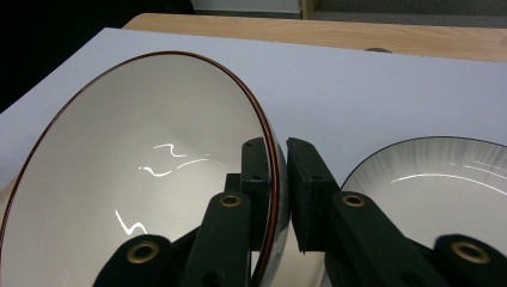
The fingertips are 5.1 in off the work surface.
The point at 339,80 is 0.0 in above the work surface.
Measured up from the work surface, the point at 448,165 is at 0.6 in.
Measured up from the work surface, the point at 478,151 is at 1.0 in.
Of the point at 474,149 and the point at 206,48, the point at 206,48 is lower.
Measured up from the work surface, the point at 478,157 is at 0.9 in.
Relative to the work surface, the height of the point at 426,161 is 0.7 in.
